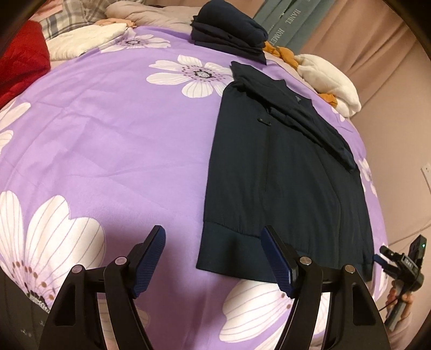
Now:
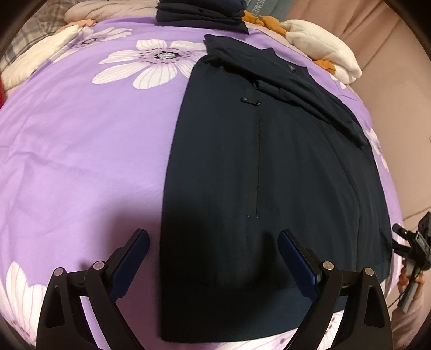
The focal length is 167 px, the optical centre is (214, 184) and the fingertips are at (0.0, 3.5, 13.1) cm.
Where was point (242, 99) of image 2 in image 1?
[259, 119]
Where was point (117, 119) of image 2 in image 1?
[173, 113]
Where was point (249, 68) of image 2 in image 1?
[265, 96]
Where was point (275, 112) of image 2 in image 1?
[281, 132]
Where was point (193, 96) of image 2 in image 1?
[225, 111]
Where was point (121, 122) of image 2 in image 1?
[177, 117]
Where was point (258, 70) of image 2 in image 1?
[271, 99]
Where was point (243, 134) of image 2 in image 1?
[258, 143]
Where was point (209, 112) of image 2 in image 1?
[237, 124]
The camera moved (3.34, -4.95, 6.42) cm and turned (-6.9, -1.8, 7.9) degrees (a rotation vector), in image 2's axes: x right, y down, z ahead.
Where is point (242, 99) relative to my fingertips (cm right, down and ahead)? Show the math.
Same point in image 1: (259, 119)
Lens distortion: noticeable, but triangulation still works here
Corrected for the turn = (259, 119) rotated by (6.9, 1.8, -7.9) degrees = (256, 87)
Disparity in x = 256 - 242 = 14 px
Pixels from centre = 256 - 214 = 42 px
Depth = (focal length * move right - pixels from centre * move ahead) / disparity = (167 * 3.34 - 42 * 6.42) / 14 = (557.78 - 269.64) / 14 = 288.14 / 14 = 20.6 cm
Right of the camera: about 3.9 cm
Down from the camera: about -11.7 cm
From the fingertips = (right, down, depth) - fingertips = (3.9, -11.7, 20.6) - (0.0, 3.5, 13.1) = (3.9, -15.2, 7.5) cm
Between the fingers? no
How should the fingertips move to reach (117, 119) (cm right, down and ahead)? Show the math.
Same point in image 1: (173, 113)
Lens distortion: too large to triangulate
Depth: about 13.9 cm
Right of the camera: about -10.0 cm
Down from the camera: about -6.6 cm
From the fingertips = (right, down, depth) - fingertips = (-10.0, -6.6, 13.9) - (0.0, 3.5, 13.1) = (-10.0, -10.1, 0.8) cm
Between the fingers? no
